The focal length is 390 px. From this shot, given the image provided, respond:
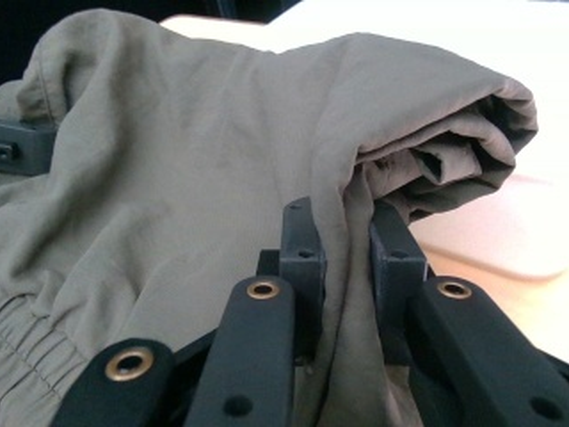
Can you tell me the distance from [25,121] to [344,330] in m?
0.18

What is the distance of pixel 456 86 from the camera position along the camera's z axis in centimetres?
8.4

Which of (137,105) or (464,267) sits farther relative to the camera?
(464,267)

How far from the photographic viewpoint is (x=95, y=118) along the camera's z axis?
0.17 metres

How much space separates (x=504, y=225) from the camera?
262 mm

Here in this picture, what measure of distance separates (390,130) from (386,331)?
4.2 cm

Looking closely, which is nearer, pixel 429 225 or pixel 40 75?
pixel 40 75

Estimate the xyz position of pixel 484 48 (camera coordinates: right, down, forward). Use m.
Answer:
(0.175, -0.144, 0.330)

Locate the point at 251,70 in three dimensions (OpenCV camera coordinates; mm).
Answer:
(-14, -60, 162)

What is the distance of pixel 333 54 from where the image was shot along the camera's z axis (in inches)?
5.35

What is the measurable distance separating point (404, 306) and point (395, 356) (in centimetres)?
1.2

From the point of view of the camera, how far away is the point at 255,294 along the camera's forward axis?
7.0 cm

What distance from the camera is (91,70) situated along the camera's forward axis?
184 mm

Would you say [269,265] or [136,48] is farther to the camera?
[136,48]

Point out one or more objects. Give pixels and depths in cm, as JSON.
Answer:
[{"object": "cloth", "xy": [347, 241], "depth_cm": 8.3}]

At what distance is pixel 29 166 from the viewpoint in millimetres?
186

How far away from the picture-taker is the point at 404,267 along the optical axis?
0.07 m

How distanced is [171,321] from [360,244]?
0.218 ft
